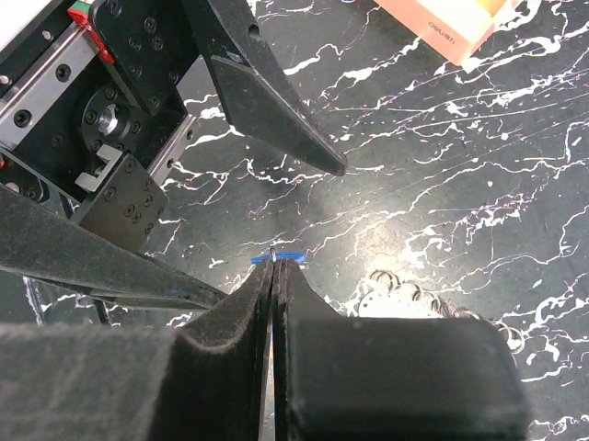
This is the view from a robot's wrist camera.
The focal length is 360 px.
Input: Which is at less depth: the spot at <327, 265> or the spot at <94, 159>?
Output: The closer one is the spot at <94, 159>.
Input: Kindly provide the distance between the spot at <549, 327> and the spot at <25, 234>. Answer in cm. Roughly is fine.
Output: My estimate is 40 centimetres.
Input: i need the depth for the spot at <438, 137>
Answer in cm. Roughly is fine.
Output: About 36 centimetres.
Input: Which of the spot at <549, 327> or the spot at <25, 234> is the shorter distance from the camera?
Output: Looks like the spot at <25, 234>.
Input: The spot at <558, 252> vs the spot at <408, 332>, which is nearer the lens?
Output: It looks like the spot at <408, 332> is nearer.
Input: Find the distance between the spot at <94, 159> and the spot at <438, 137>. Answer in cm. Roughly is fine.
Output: It comes to 31 centimetres.
